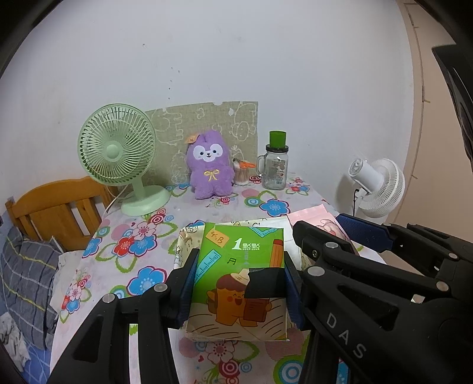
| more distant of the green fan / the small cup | small cup |
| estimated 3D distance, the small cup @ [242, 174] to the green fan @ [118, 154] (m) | 0.400 |
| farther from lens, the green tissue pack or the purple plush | purple plush |
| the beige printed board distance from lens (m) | 0.576 |
